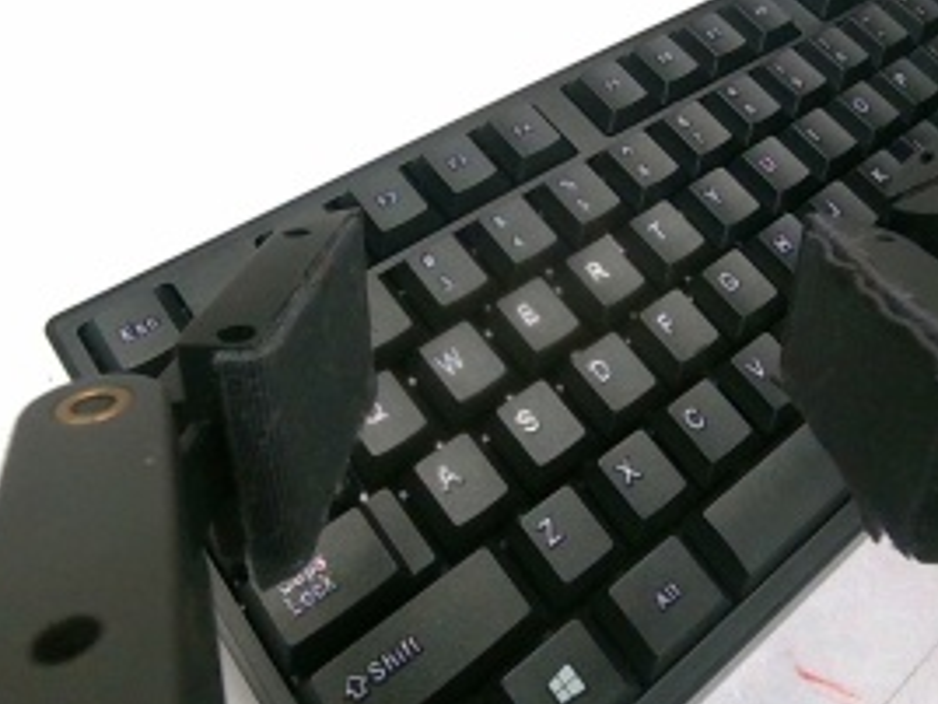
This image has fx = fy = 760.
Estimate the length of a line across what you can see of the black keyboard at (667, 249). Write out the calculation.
True span ~ 13.0 cm
Edges: (578, 65), (822, 569)
Span in pixels = sqrt((822 - 578)**2 + (569 - 65)**2) = 560 px
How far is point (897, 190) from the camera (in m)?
0.173
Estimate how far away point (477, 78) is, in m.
0.216
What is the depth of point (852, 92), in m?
0.201
